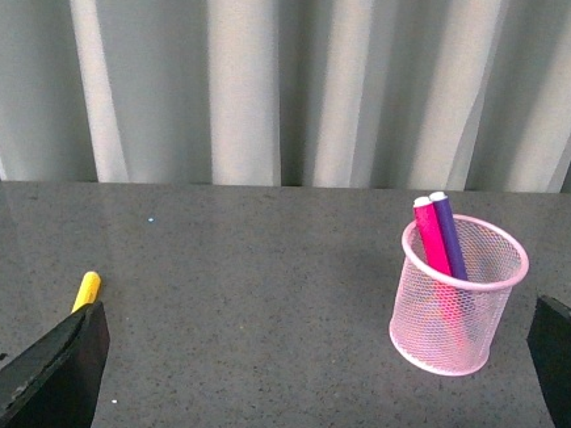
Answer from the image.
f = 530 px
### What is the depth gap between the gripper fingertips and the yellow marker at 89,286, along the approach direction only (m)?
0.295 metres

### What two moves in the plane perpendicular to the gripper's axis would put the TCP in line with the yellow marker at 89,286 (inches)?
left by 6.5 inches, down by 8.9 inches

